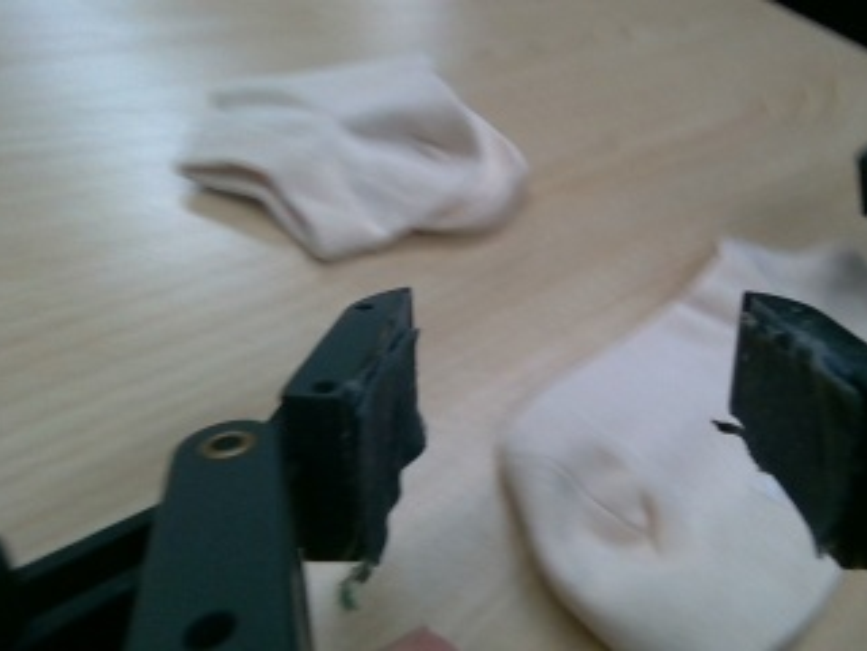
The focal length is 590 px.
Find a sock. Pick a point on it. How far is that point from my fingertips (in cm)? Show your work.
Where the fingertips would meet: at (567, 364), depth ≈ 11.4 cm
Sock: at (367, 158), depth ≈ 19.5 cm
Ahead = object depth − fingertip depth = 19.5 − 11.4 = 8.1 cm
Right of the fingertips ≈ -6.0 cm
Down from the fingertips ≈ -6.3 cm
Straight-line distance = √(ahead² + right² + down²) = √(8.1² + (-6.0)² + (-6.3)²) = 11.9 cm
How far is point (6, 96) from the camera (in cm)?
20.2
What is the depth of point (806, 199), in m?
0.28
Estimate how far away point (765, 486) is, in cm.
15.6
